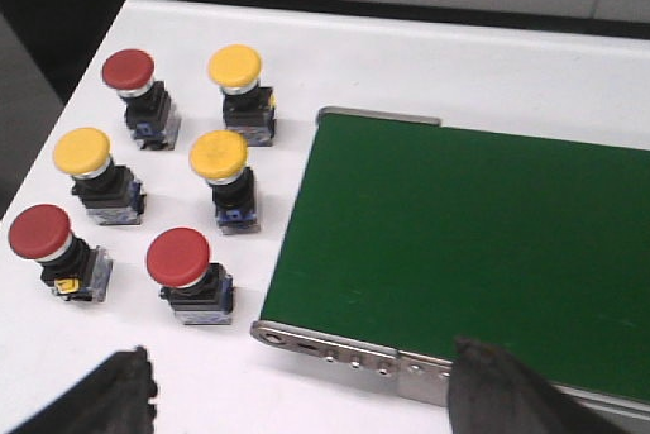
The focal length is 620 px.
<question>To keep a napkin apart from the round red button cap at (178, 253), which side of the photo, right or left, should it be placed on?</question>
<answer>right</answer>
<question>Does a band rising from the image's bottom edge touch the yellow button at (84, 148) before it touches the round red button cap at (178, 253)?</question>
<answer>no</answer>
